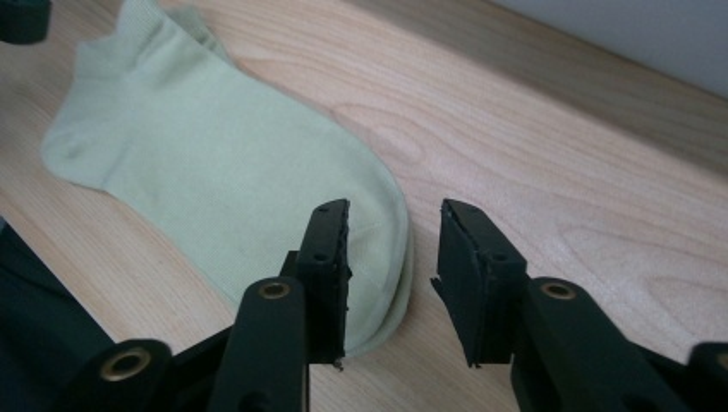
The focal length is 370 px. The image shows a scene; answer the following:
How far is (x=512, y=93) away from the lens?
139mm

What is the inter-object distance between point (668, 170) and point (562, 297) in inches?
3.41

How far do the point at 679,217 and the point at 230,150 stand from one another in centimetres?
16.4

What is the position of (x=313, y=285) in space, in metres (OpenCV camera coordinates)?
(-0.010, 0.015, 0.071)

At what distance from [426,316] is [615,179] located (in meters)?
0.08

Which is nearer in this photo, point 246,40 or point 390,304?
point 390,304

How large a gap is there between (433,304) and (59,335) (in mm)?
257

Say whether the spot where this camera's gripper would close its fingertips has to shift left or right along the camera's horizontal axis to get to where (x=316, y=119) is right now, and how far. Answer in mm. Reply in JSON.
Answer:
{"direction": "left", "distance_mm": 28}

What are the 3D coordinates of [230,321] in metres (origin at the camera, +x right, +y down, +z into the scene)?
(-0.050, 0.044, 0.139)

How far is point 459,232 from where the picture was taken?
0.278 feet

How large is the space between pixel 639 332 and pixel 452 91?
0.10 metres

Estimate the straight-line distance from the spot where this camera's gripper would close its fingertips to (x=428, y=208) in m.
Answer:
0.03

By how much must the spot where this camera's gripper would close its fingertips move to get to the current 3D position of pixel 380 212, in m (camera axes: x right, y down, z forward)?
(-0.003, -0.004, 0.017)

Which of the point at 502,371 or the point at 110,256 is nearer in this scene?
the point at 502,371

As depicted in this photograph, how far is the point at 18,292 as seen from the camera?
0.26m

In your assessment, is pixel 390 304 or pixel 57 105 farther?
pixel 57 105

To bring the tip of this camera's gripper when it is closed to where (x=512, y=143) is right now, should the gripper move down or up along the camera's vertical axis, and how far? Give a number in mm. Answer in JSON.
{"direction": "up", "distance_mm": 29}

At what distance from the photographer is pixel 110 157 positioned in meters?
0.18

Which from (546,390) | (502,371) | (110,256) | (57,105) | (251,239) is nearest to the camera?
(546,390)

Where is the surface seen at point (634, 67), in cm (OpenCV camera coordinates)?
(9.6, -4.9, 13.0)

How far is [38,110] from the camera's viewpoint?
19.8 cm

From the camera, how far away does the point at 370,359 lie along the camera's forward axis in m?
0.13

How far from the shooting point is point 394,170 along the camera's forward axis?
14.2cm

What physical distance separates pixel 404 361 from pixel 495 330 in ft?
0.19

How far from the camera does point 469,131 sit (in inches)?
5.47

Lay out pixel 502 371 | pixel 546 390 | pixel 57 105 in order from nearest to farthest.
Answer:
pixel 546 390, pixel 502 371, pixel 57 105

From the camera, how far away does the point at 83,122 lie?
18.5cm
